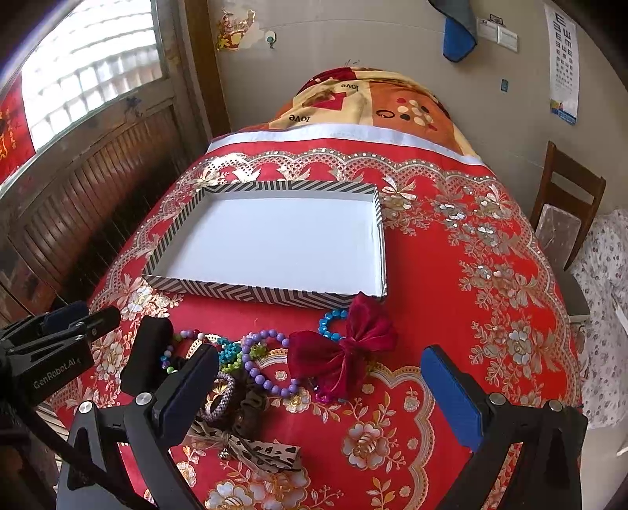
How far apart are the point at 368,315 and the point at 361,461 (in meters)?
0.143

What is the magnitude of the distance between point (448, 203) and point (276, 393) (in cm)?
42.8

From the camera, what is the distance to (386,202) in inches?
15.76

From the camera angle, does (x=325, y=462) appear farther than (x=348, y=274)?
No

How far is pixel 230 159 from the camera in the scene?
49.9cm

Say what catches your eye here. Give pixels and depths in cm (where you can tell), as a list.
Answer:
- red floral tablecloth [471, 294]: 27.5 cm
- wooden chair [565, 212]
- leopard-print bow [255, 448]: 16.9 cm
- folded blanket [373, 102]: 52.8 cm

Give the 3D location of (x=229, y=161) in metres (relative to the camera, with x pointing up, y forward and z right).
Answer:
(0.274, 0.496, -0.202)

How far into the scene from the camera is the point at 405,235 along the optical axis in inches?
13.68

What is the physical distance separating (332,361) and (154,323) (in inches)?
8.33

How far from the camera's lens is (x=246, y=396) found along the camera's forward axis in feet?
0.649

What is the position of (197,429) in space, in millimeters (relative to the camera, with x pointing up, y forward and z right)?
(-140, 174, -110)

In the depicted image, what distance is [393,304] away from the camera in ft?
0.905

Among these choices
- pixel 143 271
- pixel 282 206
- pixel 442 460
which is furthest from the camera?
pixel 282 206

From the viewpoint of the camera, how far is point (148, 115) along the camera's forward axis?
1.453 feet

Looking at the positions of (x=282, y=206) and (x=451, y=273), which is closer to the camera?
(x=451, y=273)

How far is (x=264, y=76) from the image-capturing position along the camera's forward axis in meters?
0.610

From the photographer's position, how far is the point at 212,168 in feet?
1.642

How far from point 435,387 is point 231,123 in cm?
103.7
